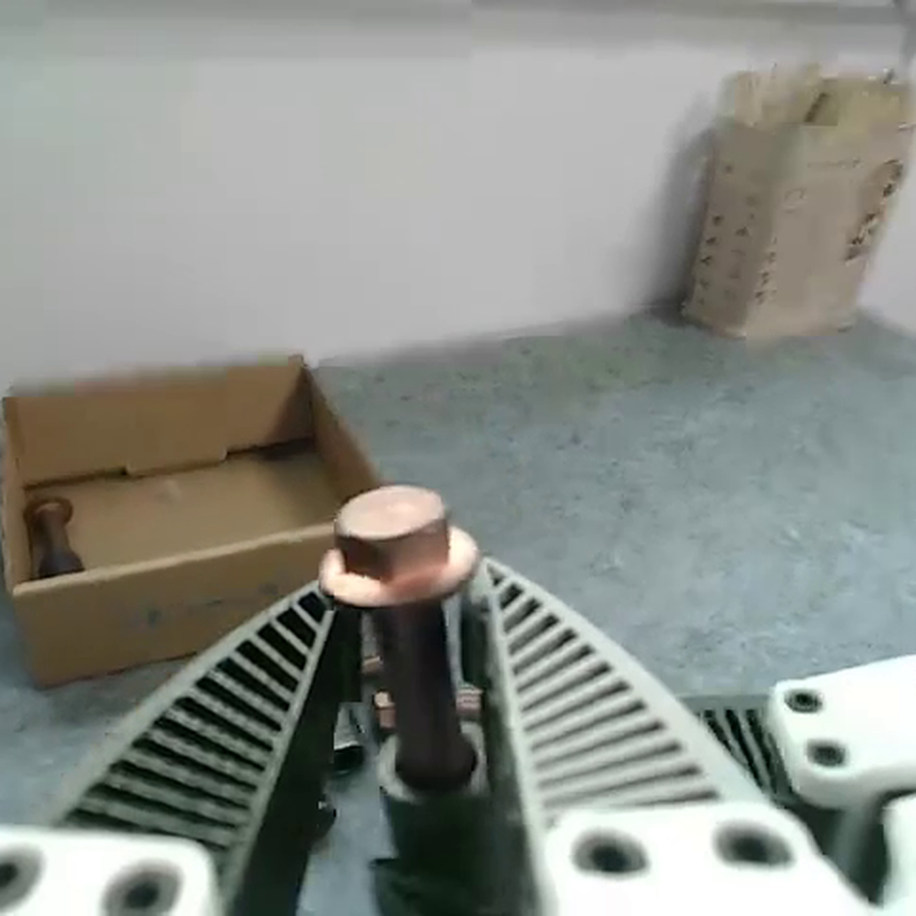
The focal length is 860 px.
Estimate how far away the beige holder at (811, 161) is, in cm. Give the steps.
Physical size ≈ 18.3 cm
Edge pixels: (779, 336), (827, 79)
Size in the image = √((827 - 779)² + (336 - 79)²) = 261 px
Distance = focal length × physical size / size in the image = 860 × 18.3 / 261 = 60.3 cm
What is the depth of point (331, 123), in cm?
49.4
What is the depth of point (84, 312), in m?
0.485
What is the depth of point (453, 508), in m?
0.452
